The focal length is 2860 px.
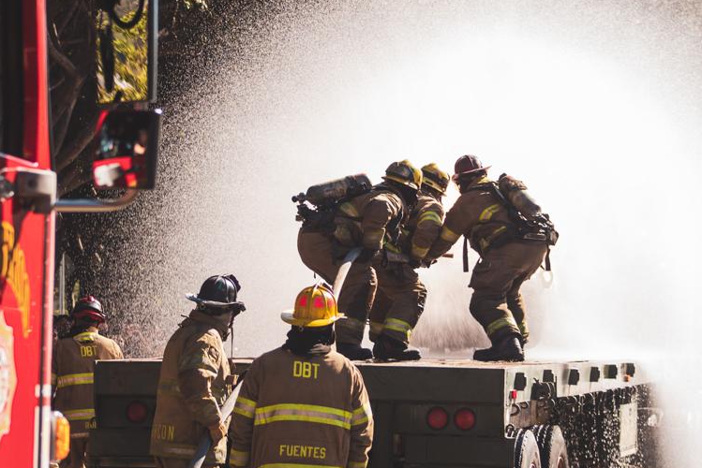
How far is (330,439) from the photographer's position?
13.1 m

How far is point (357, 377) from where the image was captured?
13.4m

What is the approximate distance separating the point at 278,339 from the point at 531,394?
11215mm

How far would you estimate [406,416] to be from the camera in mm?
14899

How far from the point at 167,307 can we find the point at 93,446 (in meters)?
25.0

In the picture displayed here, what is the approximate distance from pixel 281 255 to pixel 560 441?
16449 mm

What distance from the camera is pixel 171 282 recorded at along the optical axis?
39.8 m

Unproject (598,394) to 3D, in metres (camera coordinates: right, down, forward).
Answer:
(1.93, 1.26, 22.34)

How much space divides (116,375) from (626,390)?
9.02 metres

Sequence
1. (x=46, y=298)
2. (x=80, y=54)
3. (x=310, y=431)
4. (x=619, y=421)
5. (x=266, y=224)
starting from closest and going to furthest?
(x=46, y=298) → (x=310, y=431) → (x=619, y=421) → (x=80, y=54) → (x=266, y=224)

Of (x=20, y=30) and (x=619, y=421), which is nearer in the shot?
(x=20, y=30)

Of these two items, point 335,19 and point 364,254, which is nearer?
point 364,254

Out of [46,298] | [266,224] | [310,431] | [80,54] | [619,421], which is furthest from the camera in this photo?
[266,224]

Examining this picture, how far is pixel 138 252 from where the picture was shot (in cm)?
3960

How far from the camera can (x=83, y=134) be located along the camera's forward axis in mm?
28799

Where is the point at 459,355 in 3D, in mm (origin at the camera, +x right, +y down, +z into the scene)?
(878, 981, 23103)

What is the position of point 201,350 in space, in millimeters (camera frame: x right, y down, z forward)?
(-785, 611, 14982)

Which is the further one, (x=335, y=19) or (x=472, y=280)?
(x=335, y=19)

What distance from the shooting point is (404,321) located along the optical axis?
64.6ft

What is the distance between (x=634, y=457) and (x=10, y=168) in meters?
18.1

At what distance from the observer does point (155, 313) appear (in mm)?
40886

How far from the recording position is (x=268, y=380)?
1327cm

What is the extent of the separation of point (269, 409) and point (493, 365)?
8.23 feet
